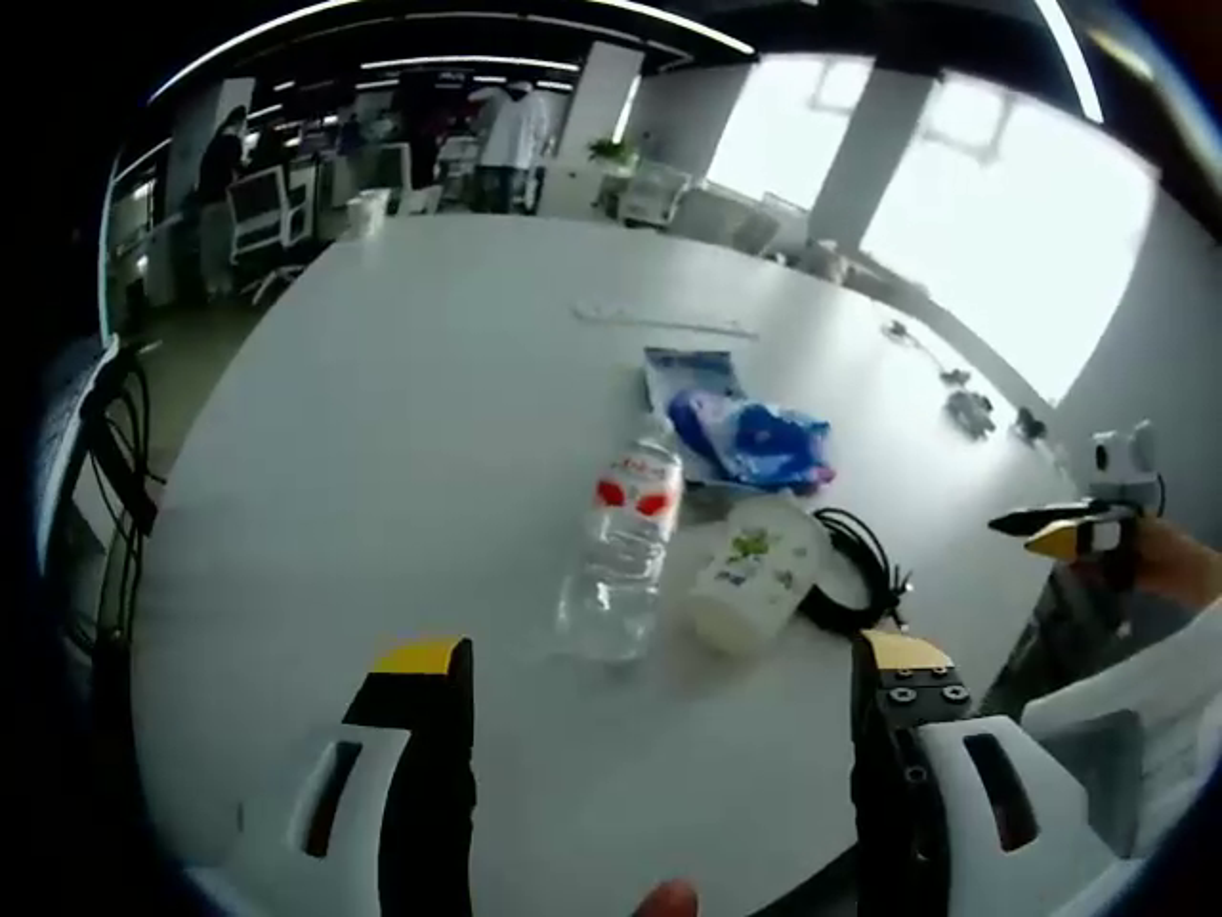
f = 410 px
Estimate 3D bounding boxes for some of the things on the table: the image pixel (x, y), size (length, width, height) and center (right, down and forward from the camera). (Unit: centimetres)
clear plastic bottle: [608, 604], [16.3, 4.8, 5.6], [1.1, 3.8, 24.2] cm
white paper cup: [772, 553], [7.7, 6.2, 6.5], [8.0, 7.3, 22.1] cm

